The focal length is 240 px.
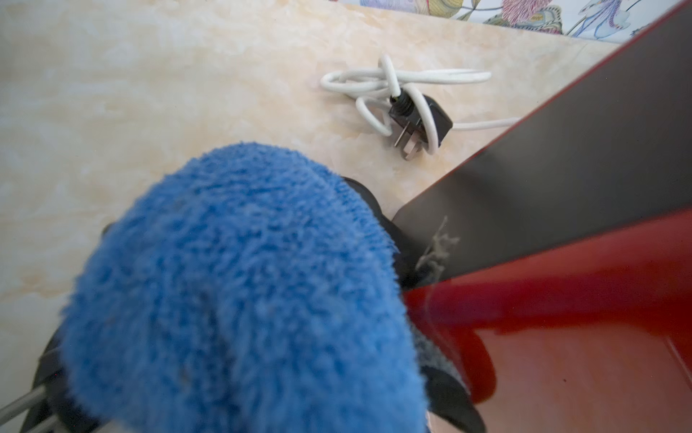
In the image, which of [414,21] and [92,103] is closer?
[92,103]

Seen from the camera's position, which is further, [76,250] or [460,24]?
[460,24]

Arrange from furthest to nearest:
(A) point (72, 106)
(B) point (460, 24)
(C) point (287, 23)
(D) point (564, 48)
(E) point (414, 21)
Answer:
(D) point (564, 48) → (B) point (460, 24) → (E) point (414, 21) → (C) point (287, 23) → (A) point (72, 106)

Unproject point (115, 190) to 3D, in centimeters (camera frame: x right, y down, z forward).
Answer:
(-13.9, -1.2, 14.8)

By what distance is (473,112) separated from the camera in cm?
26.4

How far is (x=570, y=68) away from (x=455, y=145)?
0.30 m

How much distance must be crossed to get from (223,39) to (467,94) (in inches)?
9.89

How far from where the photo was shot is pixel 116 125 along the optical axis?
16.1 centimetres

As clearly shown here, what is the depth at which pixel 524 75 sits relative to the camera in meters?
0.32

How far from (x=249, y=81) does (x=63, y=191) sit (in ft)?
0.45

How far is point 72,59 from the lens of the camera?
168 mm

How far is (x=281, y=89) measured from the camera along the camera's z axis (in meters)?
0.21

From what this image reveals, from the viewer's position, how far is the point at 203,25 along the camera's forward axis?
20.8 cm

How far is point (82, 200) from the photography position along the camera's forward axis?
14.1 cm

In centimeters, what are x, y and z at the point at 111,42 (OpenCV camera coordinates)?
(-17.2, -11.7, 18.0)

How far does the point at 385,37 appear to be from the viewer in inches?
10.59

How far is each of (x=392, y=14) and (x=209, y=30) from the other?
0.20 metres

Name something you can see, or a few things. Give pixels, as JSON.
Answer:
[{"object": "fluffy blue cloth", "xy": [240, 292]}]
